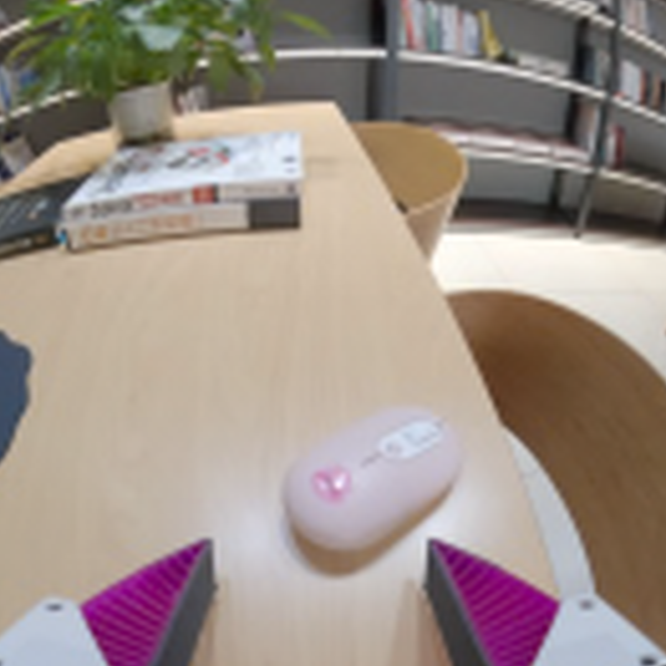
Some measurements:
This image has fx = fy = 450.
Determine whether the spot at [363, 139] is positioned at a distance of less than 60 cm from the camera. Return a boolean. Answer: false
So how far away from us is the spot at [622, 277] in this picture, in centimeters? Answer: Around 188.3 cm.
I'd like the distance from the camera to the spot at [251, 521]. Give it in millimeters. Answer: 215 mm, roughly.
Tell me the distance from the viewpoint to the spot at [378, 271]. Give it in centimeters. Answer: Roughly 39.3 cm from the viewpoint.
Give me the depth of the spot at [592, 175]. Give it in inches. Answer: Around 74.7 in.
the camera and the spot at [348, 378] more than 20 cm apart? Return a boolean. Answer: true
